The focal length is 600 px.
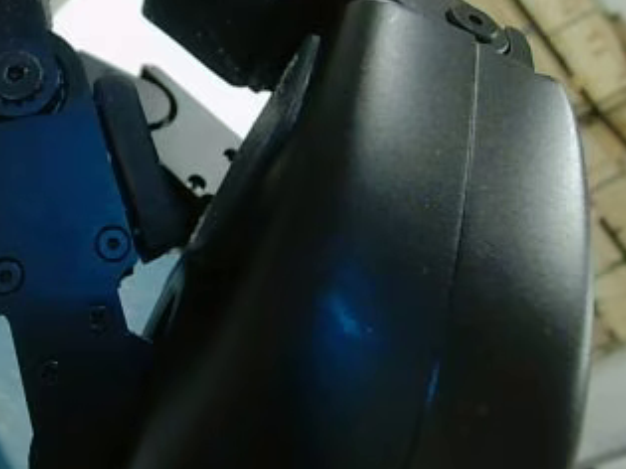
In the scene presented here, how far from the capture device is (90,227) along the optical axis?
71 millimetres

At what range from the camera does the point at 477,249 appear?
0.06m

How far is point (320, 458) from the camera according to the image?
54mm

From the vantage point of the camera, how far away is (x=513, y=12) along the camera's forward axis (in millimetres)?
3471

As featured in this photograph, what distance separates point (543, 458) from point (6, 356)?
0.545ft

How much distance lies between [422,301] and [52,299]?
0.04 m

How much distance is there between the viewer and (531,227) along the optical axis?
0.07 m

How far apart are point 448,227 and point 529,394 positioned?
0.62 inches

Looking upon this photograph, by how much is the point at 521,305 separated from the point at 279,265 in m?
0.02

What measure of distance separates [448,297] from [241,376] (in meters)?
0.02

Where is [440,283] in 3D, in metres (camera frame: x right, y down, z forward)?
(0.011, 0.004, 0.061)

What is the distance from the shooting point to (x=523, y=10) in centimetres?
345.0

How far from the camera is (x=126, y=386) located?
7.2cm

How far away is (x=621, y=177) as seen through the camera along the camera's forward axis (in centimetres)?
348.4

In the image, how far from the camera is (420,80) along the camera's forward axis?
0.239ft

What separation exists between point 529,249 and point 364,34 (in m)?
0.03

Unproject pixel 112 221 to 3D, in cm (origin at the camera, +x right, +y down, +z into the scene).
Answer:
(-2.4, -0.1, 7.1)

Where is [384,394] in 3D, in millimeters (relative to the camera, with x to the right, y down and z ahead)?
(6, 13, 56)
